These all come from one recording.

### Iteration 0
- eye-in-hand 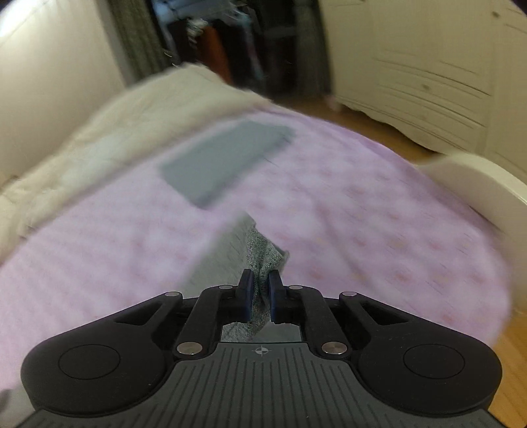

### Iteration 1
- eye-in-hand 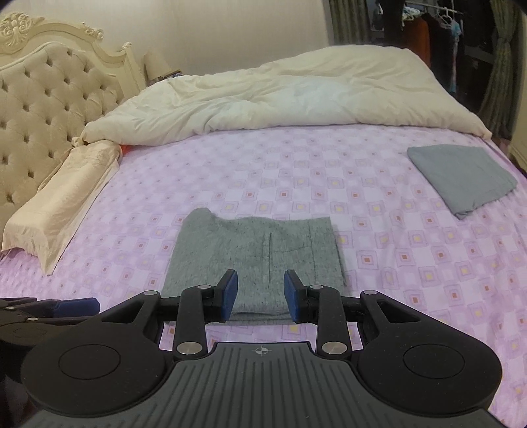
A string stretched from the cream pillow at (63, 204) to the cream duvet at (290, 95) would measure 0.842 m.
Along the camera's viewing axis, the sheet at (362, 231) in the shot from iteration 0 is 0.330 m out.
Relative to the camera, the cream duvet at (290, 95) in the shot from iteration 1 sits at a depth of 0.767 m.
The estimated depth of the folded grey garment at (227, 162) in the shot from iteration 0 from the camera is 0.531 m.
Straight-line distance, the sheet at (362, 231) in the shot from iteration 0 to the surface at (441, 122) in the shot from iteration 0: 1.272 m.
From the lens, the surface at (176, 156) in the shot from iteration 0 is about 0.612 m away.
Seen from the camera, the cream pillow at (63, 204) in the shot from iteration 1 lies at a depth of 0.599 m.
